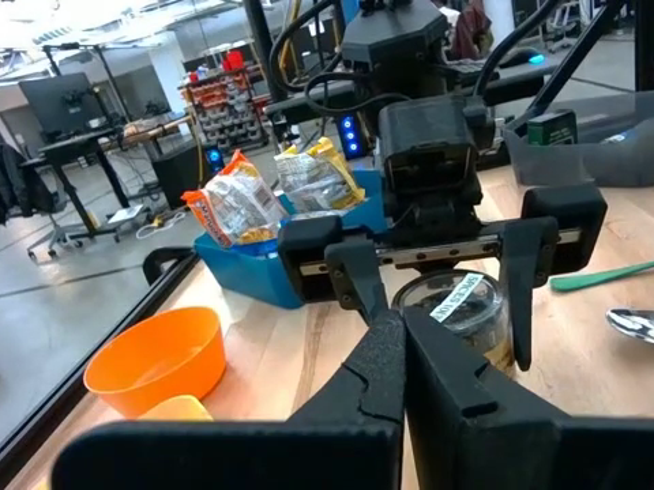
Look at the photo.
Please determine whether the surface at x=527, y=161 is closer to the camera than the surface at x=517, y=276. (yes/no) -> no
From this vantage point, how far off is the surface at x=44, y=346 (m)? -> around 2.73 m
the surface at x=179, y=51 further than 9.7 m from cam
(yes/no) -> no
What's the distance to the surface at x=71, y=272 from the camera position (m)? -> around 3.83 m
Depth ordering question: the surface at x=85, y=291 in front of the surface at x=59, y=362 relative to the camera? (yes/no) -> no
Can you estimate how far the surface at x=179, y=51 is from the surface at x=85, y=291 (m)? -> around 2.70 m
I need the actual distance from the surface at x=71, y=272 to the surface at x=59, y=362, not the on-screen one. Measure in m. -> around 1.57 m
